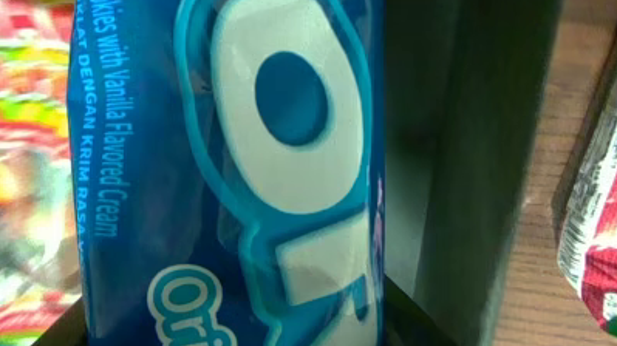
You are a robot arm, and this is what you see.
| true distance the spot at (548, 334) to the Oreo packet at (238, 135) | 0.19 meters |
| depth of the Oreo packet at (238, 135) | 0.06 meters |
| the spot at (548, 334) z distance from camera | 0.21 meters |
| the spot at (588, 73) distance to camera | 0.18 meters |
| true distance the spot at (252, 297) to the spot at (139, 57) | 0.03 meters |
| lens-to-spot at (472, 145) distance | 0.16 meters |
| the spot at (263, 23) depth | 0.06 meters |
